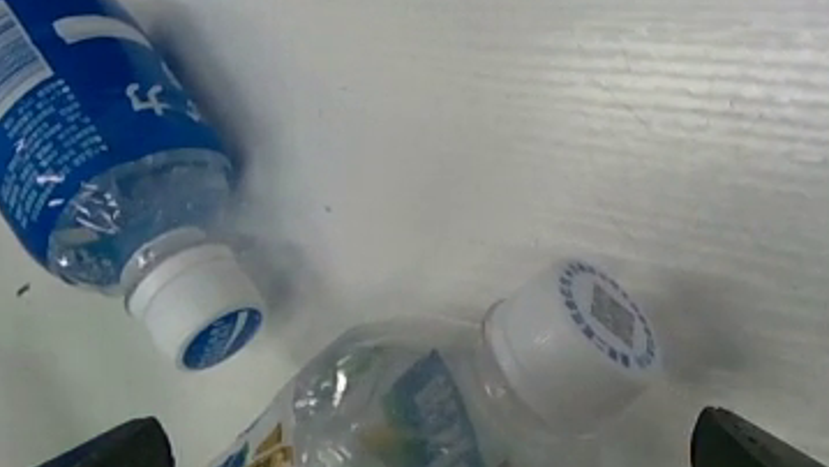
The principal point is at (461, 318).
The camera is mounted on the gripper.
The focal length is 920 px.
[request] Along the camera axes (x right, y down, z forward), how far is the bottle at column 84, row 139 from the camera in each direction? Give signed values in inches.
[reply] -3.9, -1.8, 9.3
